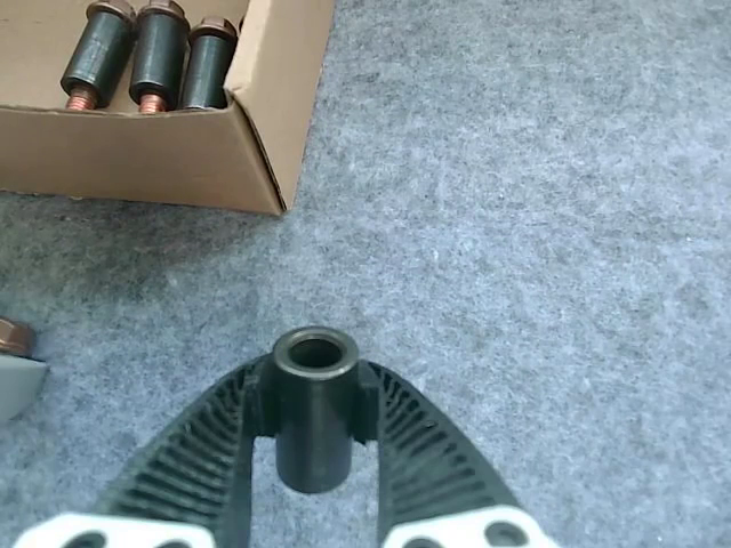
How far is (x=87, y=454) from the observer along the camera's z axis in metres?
0.16

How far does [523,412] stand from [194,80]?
156 mm

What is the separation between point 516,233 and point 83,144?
0.452 feet

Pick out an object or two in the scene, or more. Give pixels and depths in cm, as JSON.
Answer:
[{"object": "black sleeve", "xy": [311, 417], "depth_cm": 10.9}]

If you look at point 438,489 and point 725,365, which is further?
point 725,365

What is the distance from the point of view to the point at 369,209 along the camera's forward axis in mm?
185

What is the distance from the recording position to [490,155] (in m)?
0.19

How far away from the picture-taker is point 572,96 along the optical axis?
198 millimetres

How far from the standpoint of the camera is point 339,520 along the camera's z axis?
0.15 m

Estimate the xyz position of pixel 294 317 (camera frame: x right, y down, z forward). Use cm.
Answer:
(-2.0, 1.7, 17.1)

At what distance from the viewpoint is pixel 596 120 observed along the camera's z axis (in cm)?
19.3

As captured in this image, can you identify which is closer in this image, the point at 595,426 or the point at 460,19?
the point at 595,426

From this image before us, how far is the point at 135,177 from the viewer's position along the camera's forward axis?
0.550 feet

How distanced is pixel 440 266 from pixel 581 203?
0.180 feet

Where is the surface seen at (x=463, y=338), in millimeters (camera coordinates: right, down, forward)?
(34, 23, 166)

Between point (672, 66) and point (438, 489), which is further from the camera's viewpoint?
point (672, 66)

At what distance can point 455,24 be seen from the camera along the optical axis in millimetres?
212

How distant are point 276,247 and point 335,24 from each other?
102mm
